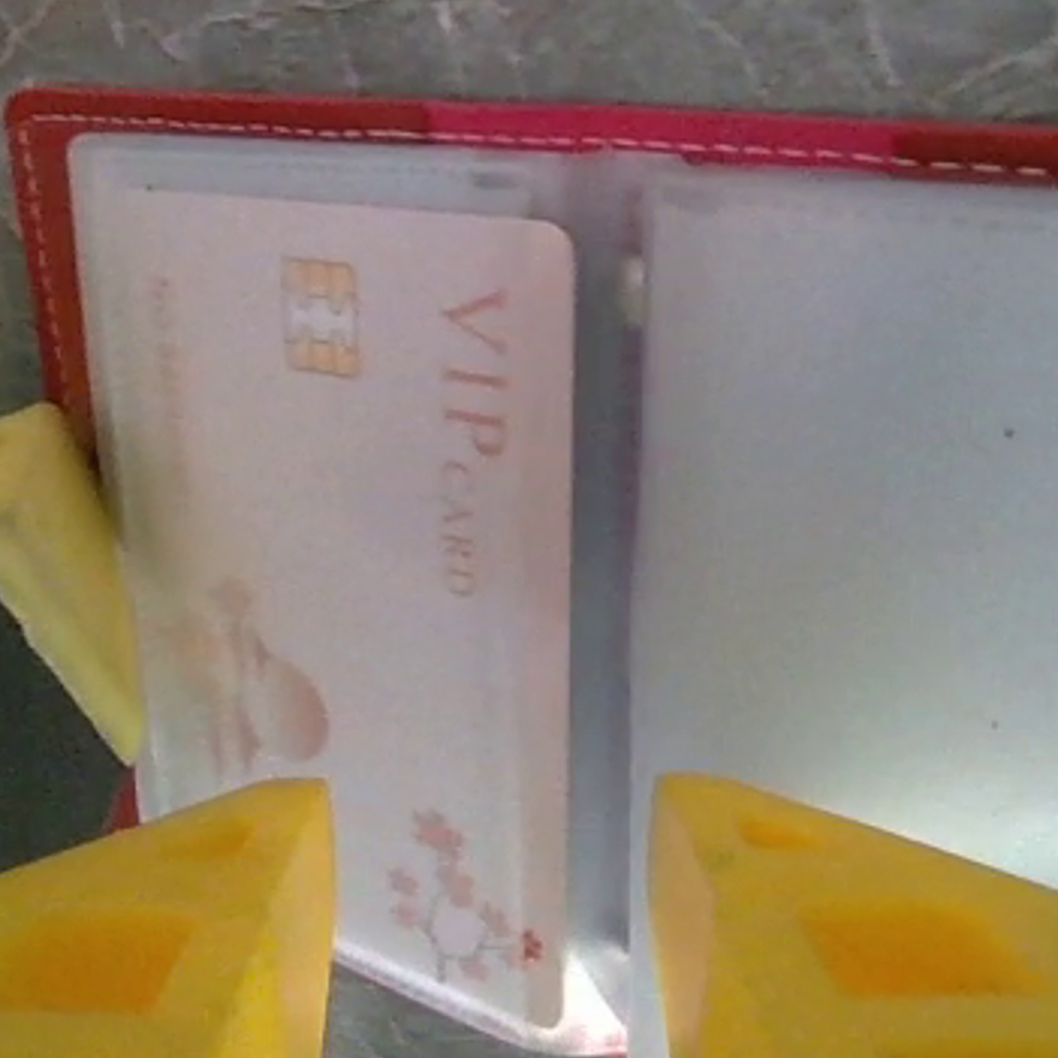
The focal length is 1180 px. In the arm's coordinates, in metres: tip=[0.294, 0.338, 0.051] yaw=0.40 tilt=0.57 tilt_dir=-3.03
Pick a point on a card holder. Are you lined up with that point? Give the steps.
Card holder: at (1005, 468)
Going straight down, the gripper lands at: (623, 685)
Error right in the picture ≈ 0.030 m
Error up in the picture ≈ 0.028 m
Picture right, in the arm's axes = (cos(yaw), sin(yaw)) = (cos(0.40), sin(0.40)) = (0.921, 0.389)
Picture up, in the arm's axes = (-sin(yaw), cos(yaw)) = (-0.389, 0.921)
Move = error right × picture right + error up × picture up = 0.030 × (0.921, 0.389) + 0.028 × (-0.389, 0.921) = (0.017, 0.037) m
Target = tip + move = (0.294, 0.338) + (0.017, 0.037) = (0.311, 0.375) m
Distance to move = √(0.017² + 0.037²) = 0.041 m
Lined up (within 0.02 m)? 0.041 ≥ 0.02, so no
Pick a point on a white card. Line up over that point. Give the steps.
White card: at (342, 423)
Going straight down, the gripper lands at: (623, 685)
Error right in the picture ≈ -0.029 m
Error up in the picture ≈ 0.023 m
Picture right, in the arm's axes = (cos(yaw), sin(yaw)) = (cos(0.40), sin(0.40)) = (0.921, 0.389)
Picture up, in the arm's axes = (-sin(yaw), cos(yaw)) = (-0.389, 0.921)
Move = error right × picture right + error up × picture up = -0.029 × (0.921, 0.389) + 0.023 × (-0.389, 0.921) = (-0.036, 0.010) m
Target = tip + move = (0.294, 0.338) + (-0.036, 0.010) = (0.258, 0.348) m
Distance to move = √((-0.036)² + 0.010²) = 0.037 m
Lined up to begin with (within 0.02 m)? 0.037 ≥ 0.02, so no
